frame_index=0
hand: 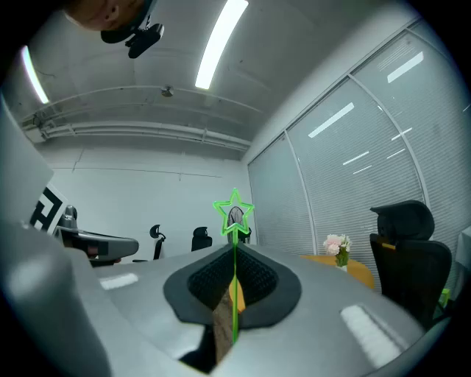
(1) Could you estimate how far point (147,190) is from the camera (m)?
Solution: 1.72 m
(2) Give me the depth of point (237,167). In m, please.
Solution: 2.67 m
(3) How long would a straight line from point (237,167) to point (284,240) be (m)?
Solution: 1.86 m
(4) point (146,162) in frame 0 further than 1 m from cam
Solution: yep
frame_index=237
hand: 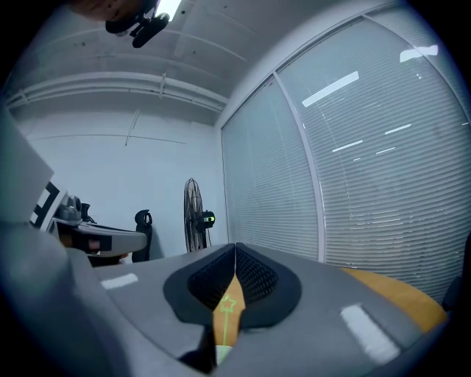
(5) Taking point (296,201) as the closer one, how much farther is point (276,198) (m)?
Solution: 0.15 m
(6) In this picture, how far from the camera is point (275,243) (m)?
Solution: 0.84 m
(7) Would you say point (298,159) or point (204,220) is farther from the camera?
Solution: point (204,220)
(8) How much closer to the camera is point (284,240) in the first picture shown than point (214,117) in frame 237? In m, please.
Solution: 0.54 m
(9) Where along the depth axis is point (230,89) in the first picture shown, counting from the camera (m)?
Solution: 1.90 m
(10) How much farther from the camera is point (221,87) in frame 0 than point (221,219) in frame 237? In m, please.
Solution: 0.31 m
